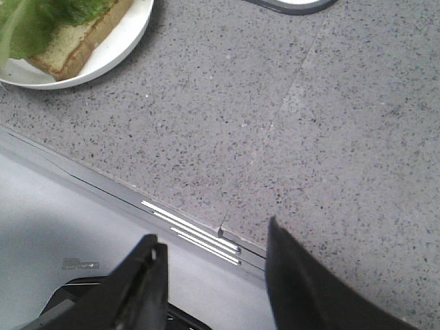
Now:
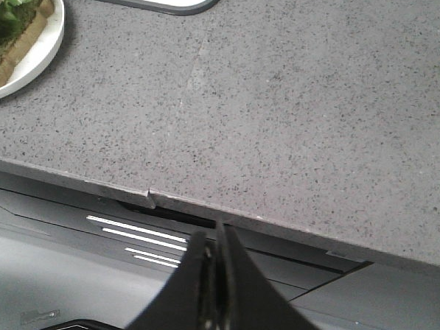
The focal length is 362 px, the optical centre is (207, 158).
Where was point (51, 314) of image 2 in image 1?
[91, 265]
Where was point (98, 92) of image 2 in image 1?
[179, 96]
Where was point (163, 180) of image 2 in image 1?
[238, 217]
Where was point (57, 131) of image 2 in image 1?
[130, 136]
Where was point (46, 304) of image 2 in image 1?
[87, 255]
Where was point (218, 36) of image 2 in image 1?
[329, 47]
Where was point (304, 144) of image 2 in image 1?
[417, 208]
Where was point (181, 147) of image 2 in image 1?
[264, 182]
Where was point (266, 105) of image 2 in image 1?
[376, 147]
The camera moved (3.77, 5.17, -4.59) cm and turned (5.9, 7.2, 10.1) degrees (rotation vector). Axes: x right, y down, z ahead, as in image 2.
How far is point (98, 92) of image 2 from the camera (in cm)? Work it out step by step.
Match in image 1: (179, 96)
Lens distortion: small
With the camera's turn undone = (179, 96) rotated by (-5.9, -7.2, -10.1) degrees = (126, 143)
Parallax in y = 143 - 92 = 51 px
Pixels from centre = 143 - 158 = -15 px
Depth = (focal length * move down - pixels from centre * move ahead) / parallax = (362 * 5.17 - (-15) * (-4.59)) / 51 = (1871.54 - 68.85) / 51 = 1802.69 / 51 = 35.3 cm
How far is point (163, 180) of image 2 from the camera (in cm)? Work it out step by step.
Match in image 1: (238, 217)
Lens distortion: small
With the camera's turn undone = (238, 217) rotated by (-5.9, -7.2, -10.1) degrees = (206, 253)
Parallax in y = 253 - 180 = 73 px
Pixels from centre = 253 - 158 = 95 px
Depth = (focal length * move down - pixels from centre * move ahead) / parallax = (362 * 5.17 - 95 * (-4.59)) / 73 = (1871.54 - (-436.05)) / 73 = 2307.59 / 73 = 31.6 cm
